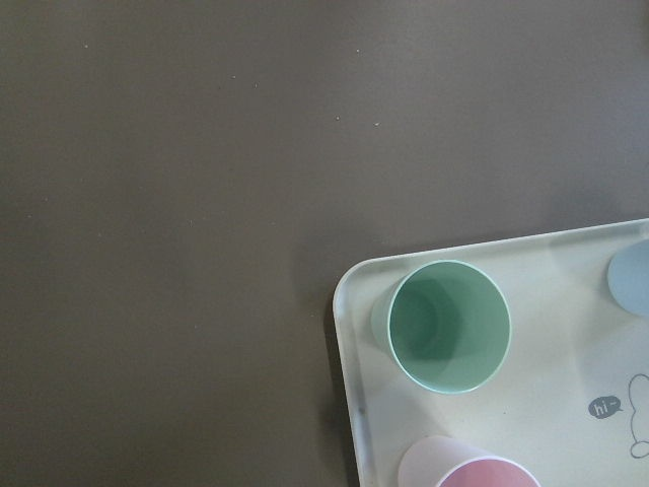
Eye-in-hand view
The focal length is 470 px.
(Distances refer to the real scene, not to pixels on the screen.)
<question>Distance from the spot at column 461, row 256 to the spot at column 469, row 209?</question>
<answer>3.9 centimetres</answer>
<question>What's the camera depth reading for the spot at column 469, row 209?</question>
<answer>37.6 centimetres</answer>
<question>Is the spot at column 615, row 203 more remote from the camera than the spot at column 349, row 411?</question>
<answer>yep</answer>
<question>If you measured straight from the spot at column 349, row 411 to the spot at column 615, row 203 with a ruler, what would you get?</question>
<answer>27.9 centimetres</answer>
<question>What distance separates the spot at column 223, row 292 from the camera?</question>
<answer>34.1 centimetres</answer>
<question>What depth does the camera see the spot at column 533, row 462 at?</question>
<answer>35.8 centimetres</answer>
